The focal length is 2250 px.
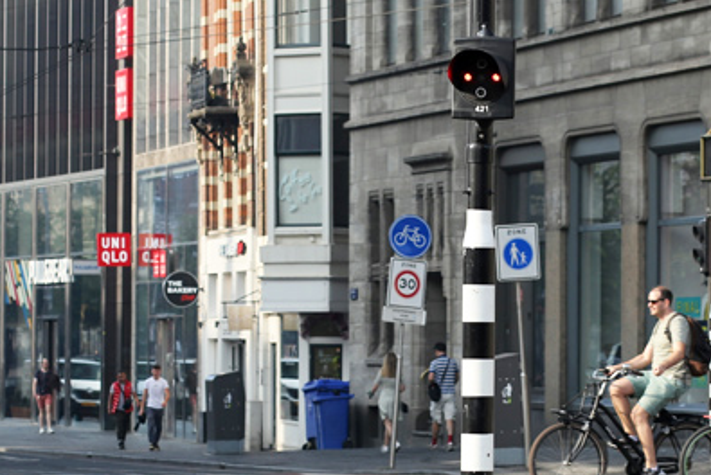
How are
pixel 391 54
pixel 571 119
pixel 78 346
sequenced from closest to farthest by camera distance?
pixel 571 119 → pixel 391 54 → pixel 78 346

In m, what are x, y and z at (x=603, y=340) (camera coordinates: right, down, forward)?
(3.78, 1.58, 34.18)

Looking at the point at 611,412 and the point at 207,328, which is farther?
the point at 207,328

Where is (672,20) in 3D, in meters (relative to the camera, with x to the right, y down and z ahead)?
(4.48, -3.07, 31.74)

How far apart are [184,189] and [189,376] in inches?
181

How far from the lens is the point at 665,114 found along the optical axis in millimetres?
31718

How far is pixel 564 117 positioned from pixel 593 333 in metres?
3.36

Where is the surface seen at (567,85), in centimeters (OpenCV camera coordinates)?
(325, -233, 3443)

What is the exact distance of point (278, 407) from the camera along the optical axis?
157 ft

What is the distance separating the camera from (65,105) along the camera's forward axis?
64.4 meters

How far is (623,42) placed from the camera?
3307 centimetres

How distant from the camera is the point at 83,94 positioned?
206 feet

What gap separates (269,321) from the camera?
48.2 metres

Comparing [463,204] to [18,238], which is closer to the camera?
[463,204]

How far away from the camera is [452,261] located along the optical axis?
38282 mm

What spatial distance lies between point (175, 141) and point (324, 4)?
1145cm

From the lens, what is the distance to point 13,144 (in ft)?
228

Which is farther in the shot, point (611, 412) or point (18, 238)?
point (18, 238)

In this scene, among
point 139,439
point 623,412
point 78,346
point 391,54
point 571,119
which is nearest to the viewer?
point 623,412

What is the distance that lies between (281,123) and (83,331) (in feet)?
58.6

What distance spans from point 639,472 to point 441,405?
662 inches

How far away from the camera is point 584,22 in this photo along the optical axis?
34414 millimetres

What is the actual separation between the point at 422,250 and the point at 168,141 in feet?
97.3
